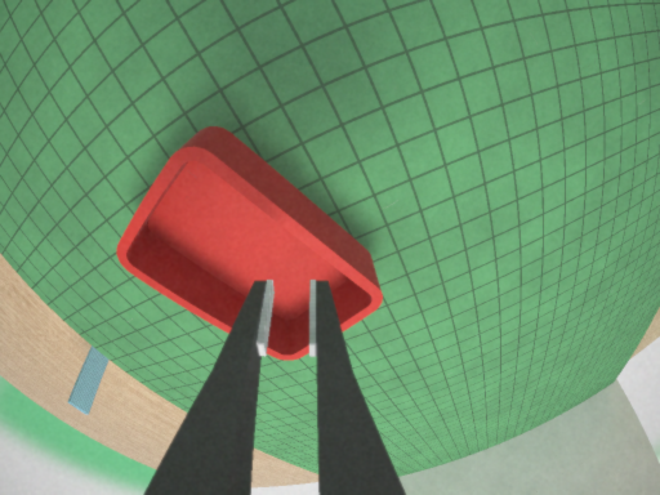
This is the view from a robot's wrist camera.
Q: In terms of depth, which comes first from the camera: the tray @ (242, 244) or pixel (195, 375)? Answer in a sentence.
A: It looks like the tray @ (242, 244) is nearer.
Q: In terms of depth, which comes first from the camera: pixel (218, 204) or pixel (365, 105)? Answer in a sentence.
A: It looks like pixel (365, 105) is nearer.
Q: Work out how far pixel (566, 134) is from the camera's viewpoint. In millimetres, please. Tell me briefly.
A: Approximately 154 mm.
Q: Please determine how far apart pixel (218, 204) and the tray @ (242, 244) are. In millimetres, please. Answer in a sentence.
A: They're about 30 mm apart.
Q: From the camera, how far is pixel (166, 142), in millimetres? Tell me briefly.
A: 144 mm or so.
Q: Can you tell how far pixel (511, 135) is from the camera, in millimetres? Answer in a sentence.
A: Its depth is about 155 mm.
